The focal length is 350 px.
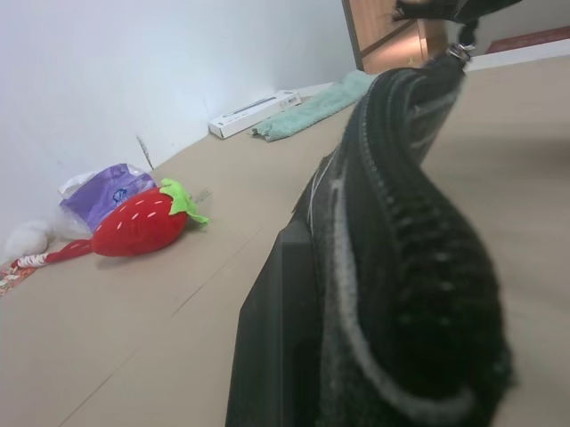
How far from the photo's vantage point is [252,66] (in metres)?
0.817

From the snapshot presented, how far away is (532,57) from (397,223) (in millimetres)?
572

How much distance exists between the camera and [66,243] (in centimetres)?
46.3

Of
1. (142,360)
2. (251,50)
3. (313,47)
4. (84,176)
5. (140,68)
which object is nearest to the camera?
(142,360)

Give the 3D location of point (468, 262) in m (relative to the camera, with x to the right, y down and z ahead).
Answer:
(0.039, 0.010, 0.073)

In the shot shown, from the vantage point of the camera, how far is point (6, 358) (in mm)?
290

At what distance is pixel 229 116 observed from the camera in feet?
2.393

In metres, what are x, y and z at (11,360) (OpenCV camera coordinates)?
(-0.228, 0.123, 0.285)

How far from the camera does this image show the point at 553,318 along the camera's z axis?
0.544 feet

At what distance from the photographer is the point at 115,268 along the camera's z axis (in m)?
0.367

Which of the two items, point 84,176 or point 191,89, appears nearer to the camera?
point 84,176

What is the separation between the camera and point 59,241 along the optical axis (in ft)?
1.566

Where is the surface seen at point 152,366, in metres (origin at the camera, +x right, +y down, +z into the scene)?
(-0.087, 0.101, 0.228)

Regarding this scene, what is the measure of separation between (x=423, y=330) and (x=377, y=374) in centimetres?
1.5

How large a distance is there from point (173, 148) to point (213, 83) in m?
0.174

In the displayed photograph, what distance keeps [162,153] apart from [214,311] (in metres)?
0.496

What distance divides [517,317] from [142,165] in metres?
0.625

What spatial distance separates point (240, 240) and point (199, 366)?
136 millimetres

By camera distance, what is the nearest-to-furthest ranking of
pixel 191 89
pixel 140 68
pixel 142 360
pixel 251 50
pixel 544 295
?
pixel 544 295 → pixel 142 360 → pixel 140 68 → pixel 191 89 → pixel 251 50

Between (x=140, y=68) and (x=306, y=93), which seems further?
(x=306, y=93)

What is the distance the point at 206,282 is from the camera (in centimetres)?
29.1

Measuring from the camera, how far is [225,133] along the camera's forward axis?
2.222ft

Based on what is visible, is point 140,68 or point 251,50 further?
point 251,50
